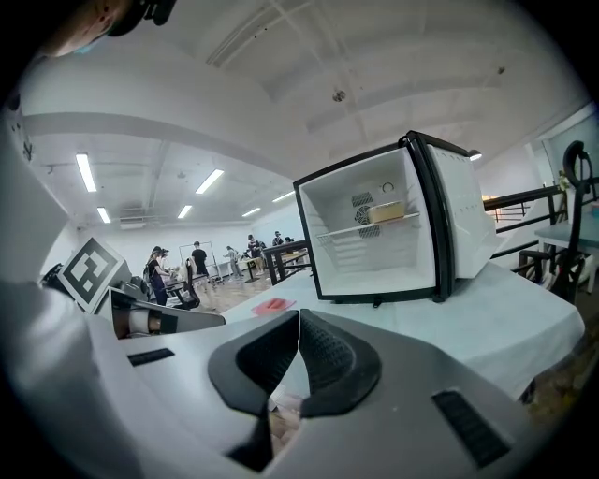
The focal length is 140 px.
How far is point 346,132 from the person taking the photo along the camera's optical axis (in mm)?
2470

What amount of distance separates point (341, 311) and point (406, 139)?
549mm

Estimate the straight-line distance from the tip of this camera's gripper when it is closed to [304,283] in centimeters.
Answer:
73.2

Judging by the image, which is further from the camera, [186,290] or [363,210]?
[186,290]

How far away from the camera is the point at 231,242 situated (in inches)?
209.64

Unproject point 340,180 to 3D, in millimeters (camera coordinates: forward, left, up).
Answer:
(474, -139, 217)

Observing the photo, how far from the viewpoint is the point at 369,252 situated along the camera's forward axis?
1.891ft

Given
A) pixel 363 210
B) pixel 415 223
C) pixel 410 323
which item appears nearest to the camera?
pixel 410 323

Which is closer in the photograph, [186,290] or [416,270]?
[416,270]

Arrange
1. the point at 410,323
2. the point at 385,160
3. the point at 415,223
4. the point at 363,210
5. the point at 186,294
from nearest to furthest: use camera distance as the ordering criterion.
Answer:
1. the point at 410,323
2. the point at 385,160
3. the point at 415,223
4. the point at 363,210
5. the point at 186,294

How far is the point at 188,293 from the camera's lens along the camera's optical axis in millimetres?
1732

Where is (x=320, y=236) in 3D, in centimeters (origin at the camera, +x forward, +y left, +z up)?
(52.3, -7.2, 1.7)

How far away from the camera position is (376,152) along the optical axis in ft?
1.137

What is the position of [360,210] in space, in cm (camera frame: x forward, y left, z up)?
(56.6, -25.2, 13.0)

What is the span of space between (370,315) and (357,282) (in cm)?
15.8

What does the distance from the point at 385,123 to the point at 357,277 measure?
3433mm

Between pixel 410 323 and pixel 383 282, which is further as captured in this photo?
pixel 383 282

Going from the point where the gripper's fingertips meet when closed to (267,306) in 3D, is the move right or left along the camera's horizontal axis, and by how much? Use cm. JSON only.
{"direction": "left", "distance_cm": 13.2}

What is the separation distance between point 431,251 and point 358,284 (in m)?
0.260

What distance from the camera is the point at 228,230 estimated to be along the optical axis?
535.5cm

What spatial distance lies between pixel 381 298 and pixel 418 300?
0.116m

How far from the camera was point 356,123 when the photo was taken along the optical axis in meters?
2.361

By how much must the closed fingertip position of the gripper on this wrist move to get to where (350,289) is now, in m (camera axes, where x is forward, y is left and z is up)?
(0.351, -0.175, -0.114)

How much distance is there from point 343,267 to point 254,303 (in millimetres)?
473

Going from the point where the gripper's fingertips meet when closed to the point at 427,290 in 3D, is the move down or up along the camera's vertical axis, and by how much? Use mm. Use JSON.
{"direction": "down", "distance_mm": 90}

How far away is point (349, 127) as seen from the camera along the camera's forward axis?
241.5 centimetres

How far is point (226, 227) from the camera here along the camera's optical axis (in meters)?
5.339
